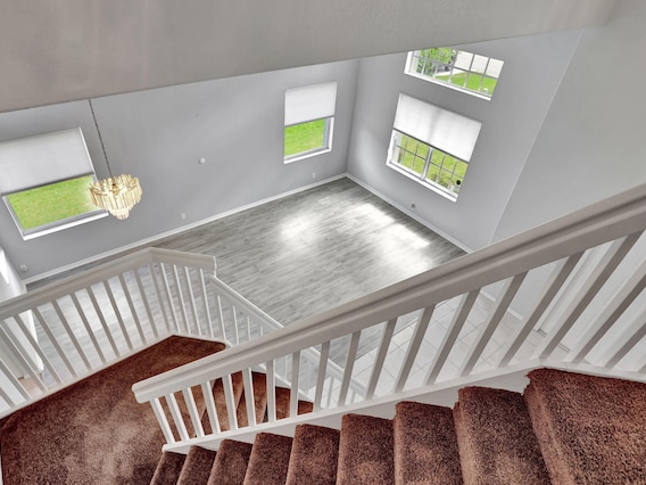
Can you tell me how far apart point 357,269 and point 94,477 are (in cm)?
411

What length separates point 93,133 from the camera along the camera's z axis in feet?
15.3

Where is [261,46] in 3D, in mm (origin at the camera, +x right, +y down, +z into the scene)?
(-278, -877, 1666)

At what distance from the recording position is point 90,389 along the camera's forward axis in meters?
2.59

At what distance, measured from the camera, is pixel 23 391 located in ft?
7.53

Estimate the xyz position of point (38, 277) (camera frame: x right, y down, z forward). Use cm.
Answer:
(-398, 48, 512)

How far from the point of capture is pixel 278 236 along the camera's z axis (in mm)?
6227

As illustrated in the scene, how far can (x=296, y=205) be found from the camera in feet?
23.0

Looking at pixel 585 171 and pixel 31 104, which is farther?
pixel 585 171

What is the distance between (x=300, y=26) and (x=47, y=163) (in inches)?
168

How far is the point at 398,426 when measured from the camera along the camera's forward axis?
4.60 ft

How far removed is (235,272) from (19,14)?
4532 millimetres

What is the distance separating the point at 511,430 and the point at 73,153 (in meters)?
5.32

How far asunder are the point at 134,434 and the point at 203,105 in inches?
177

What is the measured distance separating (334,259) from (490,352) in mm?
2498

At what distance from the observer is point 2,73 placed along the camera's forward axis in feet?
3.80

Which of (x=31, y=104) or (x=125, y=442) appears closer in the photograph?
(x=31, y=104)

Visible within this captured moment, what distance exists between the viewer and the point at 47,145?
4382 millimetres

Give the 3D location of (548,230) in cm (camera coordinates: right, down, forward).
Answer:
(58, -3, 98)

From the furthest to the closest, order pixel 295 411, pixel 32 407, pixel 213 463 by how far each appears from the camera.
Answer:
1. pixel 32 407
2. pixel 213 463
3. pixel 295 411

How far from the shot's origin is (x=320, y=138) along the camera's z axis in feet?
41.2

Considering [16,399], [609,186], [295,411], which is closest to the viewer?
[295,411]

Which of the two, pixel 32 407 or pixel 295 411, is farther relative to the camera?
pixel 32 407
